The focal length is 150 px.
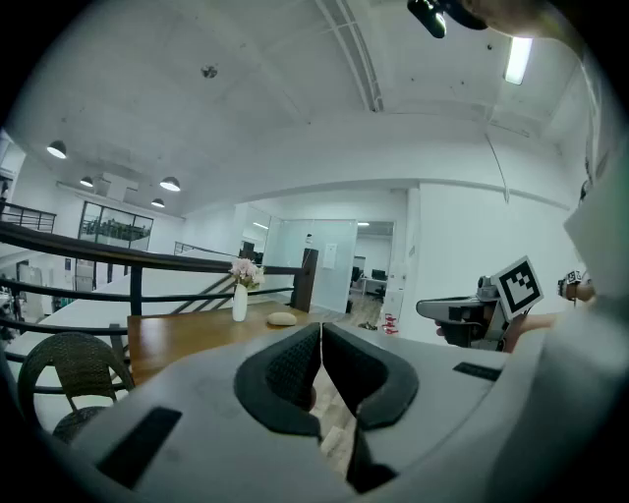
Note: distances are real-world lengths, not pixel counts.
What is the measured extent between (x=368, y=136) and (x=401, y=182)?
0.83 meters

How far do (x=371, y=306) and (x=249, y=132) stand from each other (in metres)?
5.54

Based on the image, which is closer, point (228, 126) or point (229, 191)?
point (228, 126)

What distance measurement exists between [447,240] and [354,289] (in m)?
4.96

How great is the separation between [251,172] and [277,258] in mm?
2604

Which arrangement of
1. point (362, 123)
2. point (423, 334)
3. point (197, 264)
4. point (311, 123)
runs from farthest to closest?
point (311, 123)
point (362, 123)
point (423, 334)
point (197, 264)

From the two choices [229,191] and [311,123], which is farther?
[229,191]

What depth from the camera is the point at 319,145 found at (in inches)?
77.48

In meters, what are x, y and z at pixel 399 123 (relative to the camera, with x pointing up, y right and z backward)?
(1.697, 1.088, -1.455)

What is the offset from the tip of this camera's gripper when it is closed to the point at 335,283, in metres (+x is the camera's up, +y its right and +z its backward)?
(-0.755, 0.441, -3.490)

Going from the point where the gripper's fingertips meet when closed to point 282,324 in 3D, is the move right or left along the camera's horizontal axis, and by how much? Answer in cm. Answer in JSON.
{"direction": "left", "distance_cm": 20.1}

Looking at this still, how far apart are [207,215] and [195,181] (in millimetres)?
1380

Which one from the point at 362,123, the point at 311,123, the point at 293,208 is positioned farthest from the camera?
the point at 293,208

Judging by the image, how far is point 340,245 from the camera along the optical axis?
3705 millimetres

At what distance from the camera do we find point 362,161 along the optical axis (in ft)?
5.34

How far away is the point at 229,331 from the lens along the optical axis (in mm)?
573

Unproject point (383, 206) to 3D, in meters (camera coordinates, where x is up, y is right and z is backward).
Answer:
(1.066, 1.601, -3.337)

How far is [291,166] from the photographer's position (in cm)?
216.3

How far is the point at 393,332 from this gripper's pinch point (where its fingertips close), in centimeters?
176.5

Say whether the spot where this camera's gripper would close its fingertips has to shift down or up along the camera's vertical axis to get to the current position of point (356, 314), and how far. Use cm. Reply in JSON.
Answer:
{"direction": "down", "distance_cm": 148.2}

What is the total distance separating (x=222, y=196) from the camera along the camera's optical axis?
309.5cm

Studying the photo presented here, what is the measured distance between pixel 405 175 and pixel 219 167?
450.5cm

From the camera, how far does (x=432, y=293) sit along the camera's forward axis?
3.830 feet

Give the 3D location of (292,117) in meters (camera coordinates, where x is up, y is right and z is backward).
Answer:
(2.350, -0.440, -2.069)

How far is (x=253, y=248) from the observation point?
2.58 metres

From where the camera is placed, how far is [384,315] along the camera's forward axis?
203.0cm
